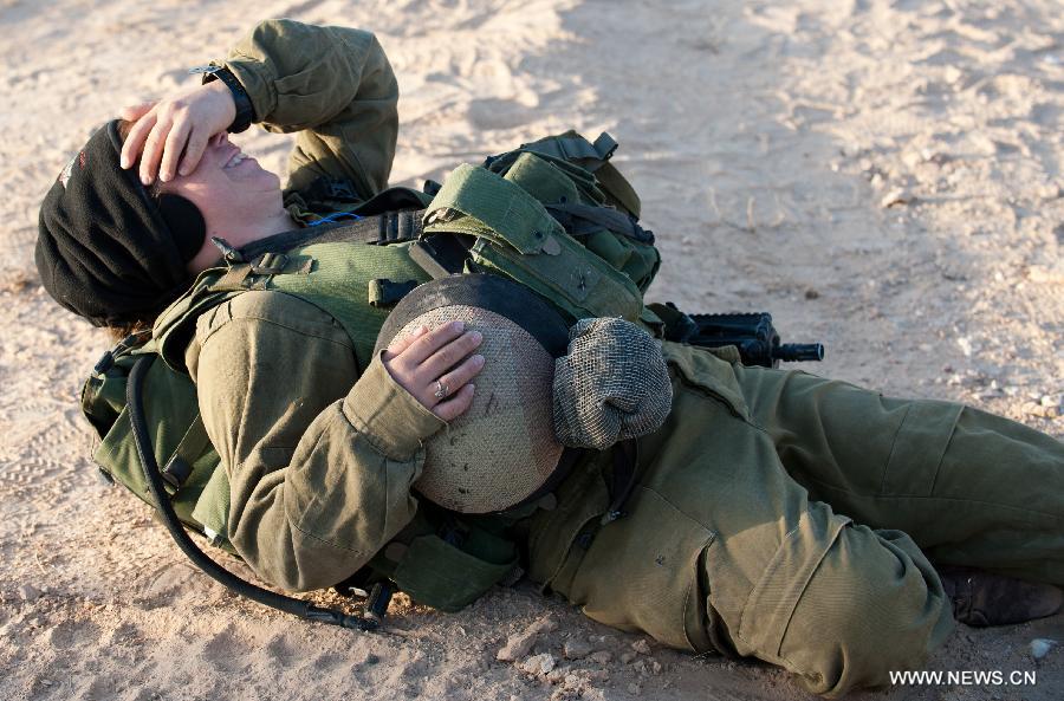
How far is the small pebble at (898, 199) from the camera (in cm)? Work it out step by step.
Opposite edges: (880, 204), (916, 198)
Actual size ≈ 17.1 cm
Apparent size = sqrt((916 - 880)^2 + (204 - 198)^2) = 36 px
Focal length ≈ 1090 px
Distance from the camera = focal length * actual size / apparent size = 1090 * 17.1 / 36 = 517.8 cm
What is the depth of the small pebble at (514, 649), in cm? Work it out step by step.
Opposite edges: (496, 655), (537, 639)
Actual size ≈ 10.4 cm
Apparent size = sqrt((537 - 496)^2 + (655 - 639)^2) = 44 px
Distance from the camera = focal length * actual size / apparent size = 1090 * 10.4 / 44 = 257.6 cm
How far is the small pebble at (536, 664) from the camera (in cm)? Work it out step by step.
Opposite edges: (521, 669), (556, 660)
Actual size ≈ 8.2 cm
Apparent size = sqrt((556 - 521)^2 + (669 - 660)^2) = 36 px
Distance from the camera = focal length * actual size / apparent size = 1090 * 8.2 / 36 = 248.3 cm
